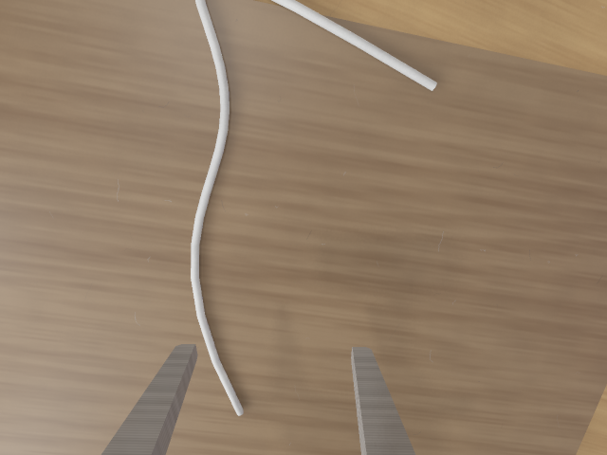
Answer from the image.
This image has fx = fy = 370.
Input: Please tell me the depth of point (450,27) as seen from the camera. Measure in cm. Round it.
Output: ~20 centimeters.
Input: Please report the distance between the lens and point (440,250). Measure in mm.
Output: ~229 millimeters.
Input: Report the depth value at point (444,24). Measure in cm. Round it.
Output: ~20 centimeters.
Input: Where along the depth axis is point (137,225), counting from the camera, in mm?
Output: ~215 millimeters.
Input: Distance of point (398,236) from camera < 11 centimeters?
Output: No.
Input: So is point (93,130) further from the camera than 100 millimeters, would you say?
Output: Yes.
